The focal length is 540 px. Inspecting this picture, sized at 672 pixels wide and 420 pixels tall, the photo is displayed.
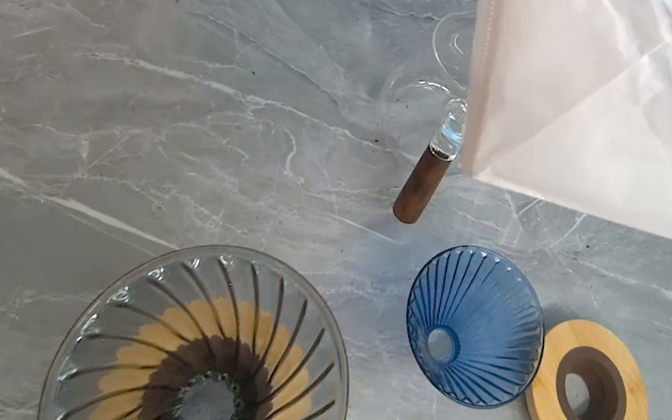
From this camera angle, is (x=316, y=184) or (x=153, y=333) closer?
(x=153, y=333)

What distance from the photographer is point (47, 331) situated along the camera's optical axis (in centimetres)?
39.1

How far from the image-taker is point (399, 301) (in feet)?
1.41

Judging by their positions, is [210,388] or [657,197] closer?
[657,197]

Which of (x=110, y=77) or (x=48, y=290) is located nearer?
(x=48, y=290)

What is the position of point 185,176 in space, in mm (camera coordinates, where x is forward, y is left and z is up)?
(439, 108, 26)

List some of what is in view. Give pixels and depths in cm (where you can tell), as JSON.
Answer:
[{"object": "brown handle", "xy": [424, 186], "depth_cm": 39.3}, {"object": "smoky glass dripper", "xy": [226, 346]}]

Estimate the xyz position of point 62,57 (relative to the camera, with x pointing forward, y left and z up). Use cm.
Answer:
(45.8, 20.4, 11.3)

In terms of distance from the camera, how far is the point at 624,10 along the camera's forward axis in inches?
6.14

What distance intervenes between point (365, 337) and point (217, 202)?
14.5 cm

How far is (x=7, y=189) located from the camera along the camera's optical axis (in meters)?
0.42

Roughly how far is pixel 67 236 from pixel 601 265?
421mm

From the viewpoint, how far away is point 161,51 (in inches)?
18.67

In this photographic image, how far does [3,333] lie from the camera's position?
0.39m

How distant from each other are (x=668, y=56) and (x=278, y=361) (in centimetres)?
20.7

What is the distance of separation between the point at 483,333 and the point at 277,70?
0.884 ft

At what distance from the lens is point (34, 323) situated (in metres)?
0.39

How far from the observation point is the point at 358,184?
18.05 inches
